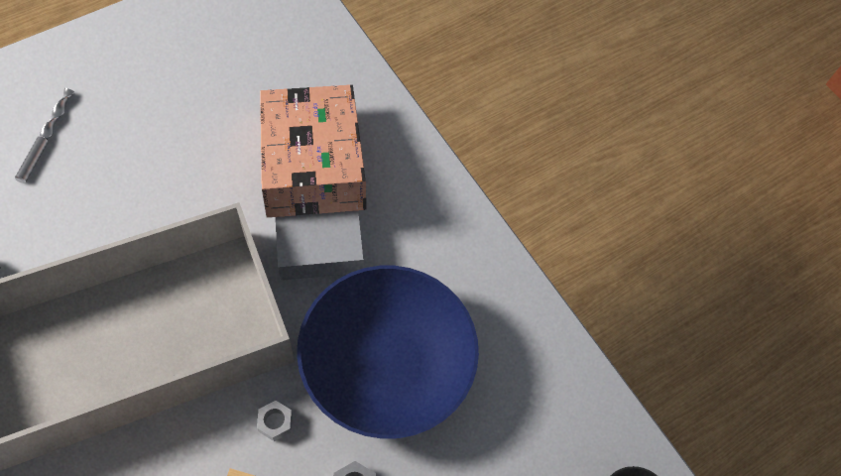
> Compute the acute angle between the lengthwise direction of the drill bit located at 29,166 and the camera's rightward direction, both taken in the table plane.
76 deg
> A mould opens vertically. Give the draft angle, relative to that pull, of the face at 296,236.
90 deg
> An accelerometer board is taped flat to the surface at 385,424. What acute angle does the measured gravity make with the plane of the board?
41 deg
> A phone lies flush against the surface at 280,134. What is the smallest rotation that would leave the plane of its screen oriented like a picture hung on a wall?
76 deg
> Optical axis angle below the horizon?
63 deg
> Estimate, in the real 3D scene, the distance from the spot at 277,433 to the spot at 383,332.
12.0 centimeters
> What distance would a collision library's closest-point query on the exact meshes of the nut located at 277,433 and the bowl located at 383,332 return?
2.6 centimeters
